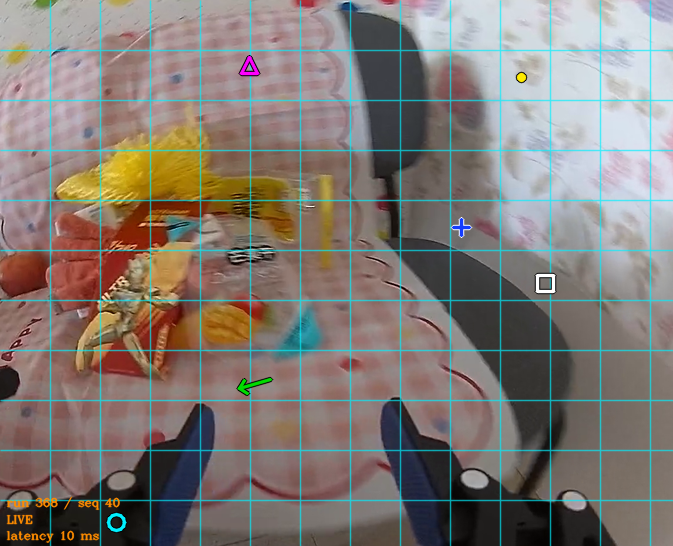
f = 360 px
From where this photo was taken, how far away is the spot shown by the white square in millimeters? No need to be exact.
554 mm
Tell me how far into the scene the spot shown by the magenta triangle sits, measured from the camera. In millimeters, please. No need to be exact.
425 mm
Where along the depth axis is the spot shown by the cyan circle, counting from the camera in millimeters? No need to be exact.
47 mm
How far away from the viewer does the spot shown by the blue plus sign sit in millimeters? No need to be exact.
738 mm
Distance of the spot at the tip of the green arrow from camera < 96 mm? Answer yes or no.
no
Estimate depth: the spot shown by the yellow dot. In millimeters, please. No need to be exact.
493 mm
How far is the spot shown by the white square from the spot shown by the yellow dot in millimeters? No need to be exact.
355 mm
